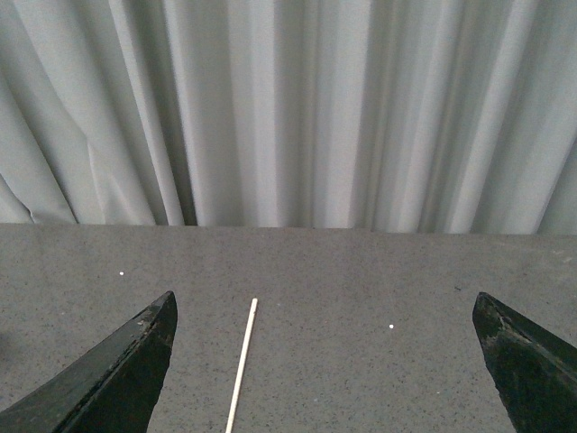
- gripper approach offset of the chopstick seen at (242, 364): 0.20 meters
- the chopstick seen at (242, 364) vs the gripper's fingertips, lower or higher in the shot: lower
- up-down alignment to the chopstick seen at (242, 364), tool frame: 0.28 meters down
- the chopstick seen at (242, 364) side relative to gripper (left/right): left
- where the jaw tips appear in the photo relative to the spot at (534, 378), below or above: above
